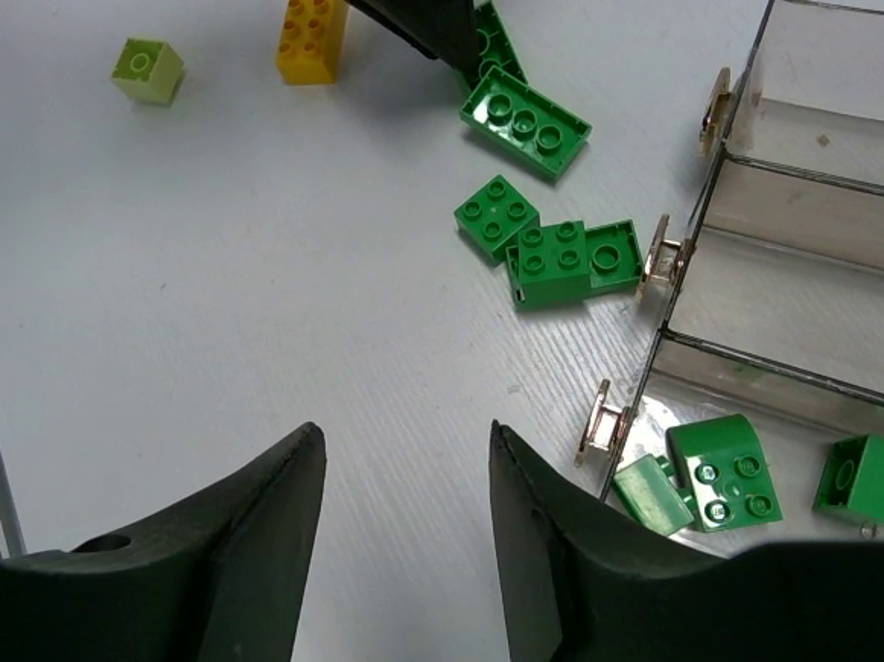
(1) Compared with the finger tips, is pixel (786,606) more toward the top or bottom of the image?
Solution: bottom
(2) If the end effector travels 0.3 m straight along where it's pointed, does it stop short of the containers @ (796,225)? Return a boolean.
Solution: false
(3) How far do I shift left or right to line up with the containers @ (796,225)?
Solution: right 0.172 m
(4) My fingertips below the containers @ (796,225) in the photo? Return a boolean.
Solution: true
